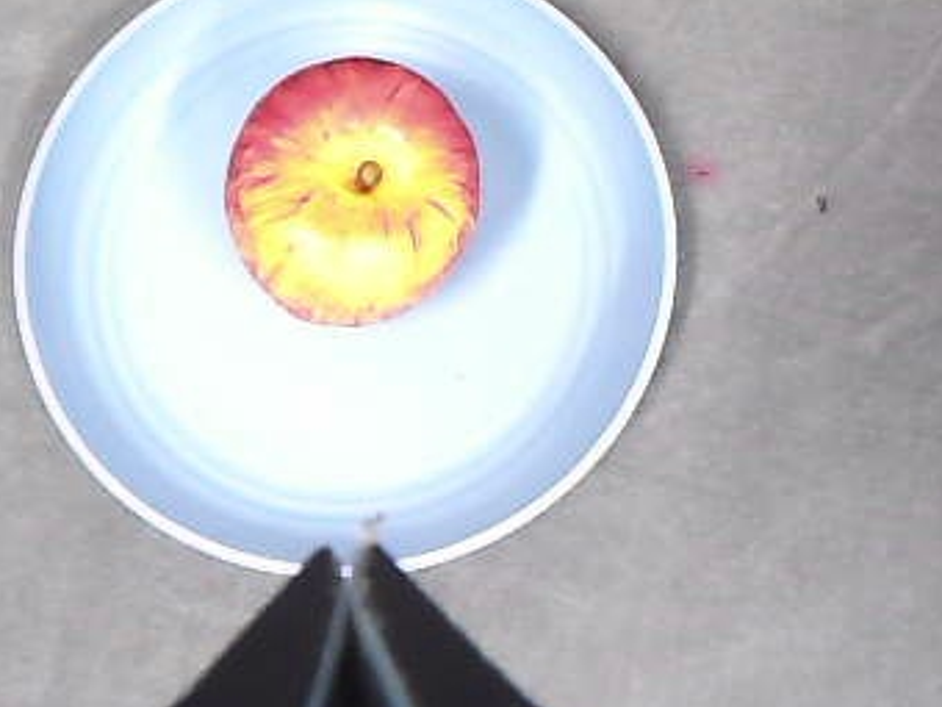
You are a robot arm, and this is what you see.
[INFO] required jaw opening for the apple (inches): 3
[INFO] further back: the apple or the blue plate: blue plate
